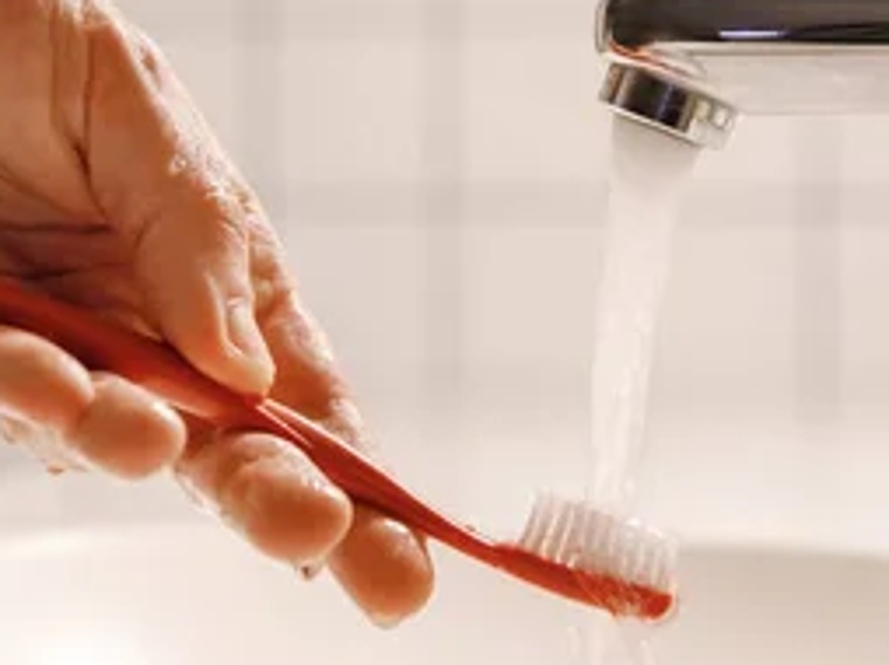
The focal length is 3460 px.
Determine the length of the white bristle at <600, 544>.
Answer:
1.0 inches
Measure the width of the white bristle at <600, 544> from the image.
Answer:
0.4 inches
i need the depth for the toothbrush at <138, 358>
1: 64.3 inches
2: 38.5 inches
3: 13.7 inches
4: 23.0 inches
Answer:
4
